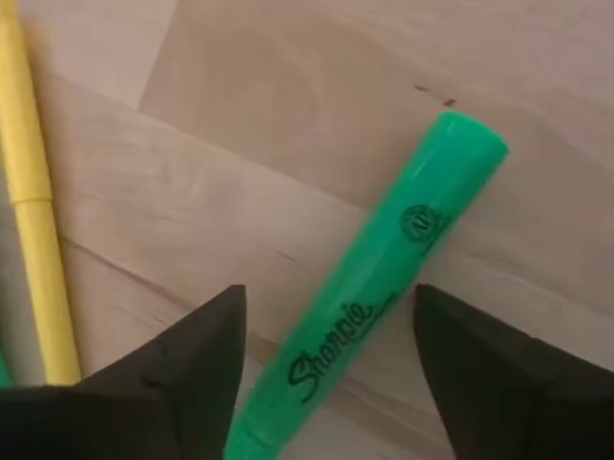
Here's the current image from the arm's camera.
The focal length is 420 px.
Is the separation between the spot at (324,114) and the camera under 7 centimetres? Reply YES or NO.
NO.
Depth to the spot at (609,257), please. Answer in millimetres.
Roughly 103 millimetres.
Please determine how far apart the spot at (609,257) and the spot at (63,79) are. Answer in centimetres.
Roughly 16.2 centimetres.
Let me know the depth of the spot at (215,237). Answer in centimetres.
Roughly 12.1 centimetres.
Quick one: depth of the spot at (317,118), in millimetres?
Roughly 114 millimetres.
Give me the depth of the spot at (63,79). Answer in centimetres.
Roughly 12.7 centimetres.
